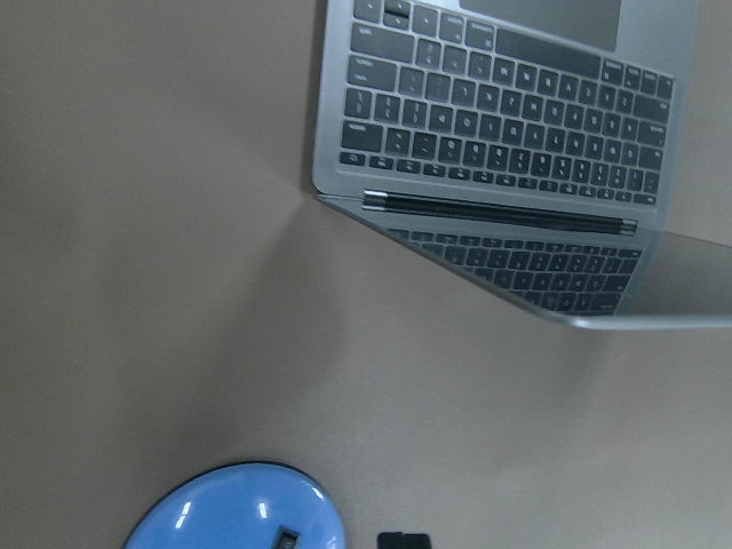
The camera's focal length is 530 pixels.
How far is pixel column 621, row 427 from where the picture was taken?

about 46 cm

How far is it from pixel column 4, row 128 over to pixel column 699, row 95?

about 49 cm

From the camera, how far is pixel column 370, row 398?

about 35 cm

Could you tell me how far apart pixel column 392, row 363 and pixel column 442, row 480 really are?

about 10 cm

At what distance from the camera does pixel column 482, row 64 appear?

about 34 cm

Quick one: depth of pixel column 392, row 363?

about 36 cm

